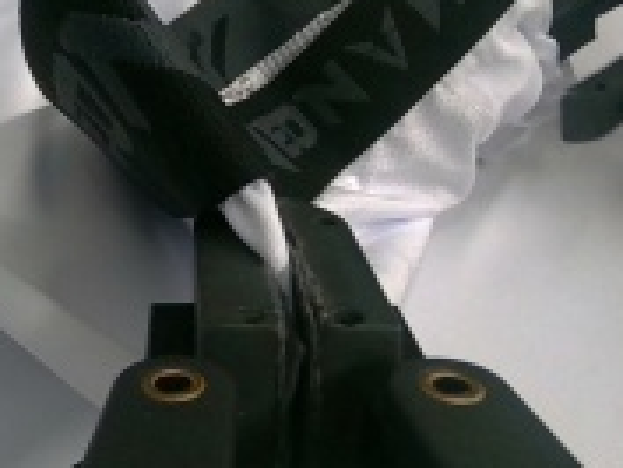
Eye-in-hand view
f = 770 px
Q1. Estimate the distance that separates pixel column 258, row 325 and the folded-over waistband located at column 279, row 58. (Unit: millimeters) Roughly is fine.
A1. 155

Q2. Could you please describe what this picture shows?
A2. A black gripper is pinching a white garment with a black, lettered elastic band, with a pale surface behind it.

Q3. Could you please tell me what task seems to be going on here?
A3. Handling a garment, perhaps to fold it

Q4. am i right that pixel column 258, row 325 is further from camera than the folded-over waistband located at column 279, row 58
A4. No.

